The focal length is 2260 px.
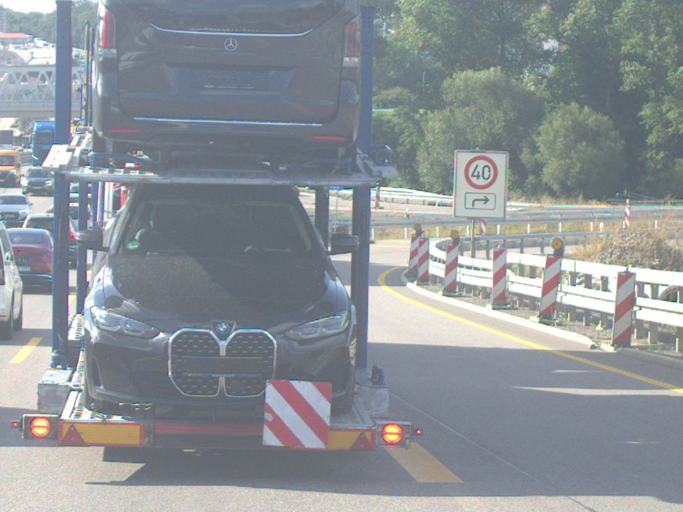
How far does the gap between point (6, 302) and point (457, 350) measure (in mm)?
6560

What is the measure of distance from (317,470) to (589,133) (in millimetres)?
38612

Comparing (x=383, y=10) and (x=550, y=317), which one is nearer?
(x=383, y=10)

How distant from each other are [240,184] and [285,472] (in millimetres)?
1974

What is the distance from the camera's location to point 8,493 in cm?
1412

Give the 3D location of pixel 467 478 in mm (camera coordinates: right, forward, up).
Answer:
(853, 15314, -1498)

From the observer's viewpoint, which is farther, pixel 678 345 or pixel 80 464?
pixel 678 345

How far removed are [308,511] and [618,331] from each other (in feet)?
76.9

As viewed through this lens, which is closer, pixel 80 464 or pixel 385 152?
pixel 80 464

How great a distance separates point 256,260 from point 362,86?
135cm

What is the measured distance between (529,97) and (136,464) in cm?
3868

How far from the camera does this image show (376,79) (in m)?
15.1

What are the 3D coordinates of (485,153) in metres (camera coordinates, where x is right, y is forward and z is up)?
(3.40, 53.64, 2.39)

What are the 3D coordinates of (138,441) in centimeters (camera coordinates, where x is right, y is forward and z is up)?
(-131, 1456, -119)

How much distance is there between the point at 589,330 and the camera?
36153 mm

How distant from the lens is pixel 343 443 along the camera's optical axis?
14.5 metres

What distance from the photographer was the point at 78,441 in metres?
14.3

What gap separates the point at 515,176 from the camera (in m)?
53.7

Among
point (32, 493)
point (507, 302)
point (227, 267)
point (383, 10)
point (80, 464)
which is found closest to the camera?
point (32, 493)

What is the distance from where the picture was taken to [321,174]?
15.7 m

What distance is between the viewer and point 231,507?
13500 millimetres

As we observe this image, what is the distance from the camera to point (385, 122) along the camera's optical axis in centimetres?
1801

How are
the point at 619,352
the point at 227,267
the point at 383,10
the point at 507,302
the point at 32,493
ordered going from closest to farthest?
the point at 32,493 < the point at 227,267 < the point at 383,10 < the point at 619,352 < the point at 507,302
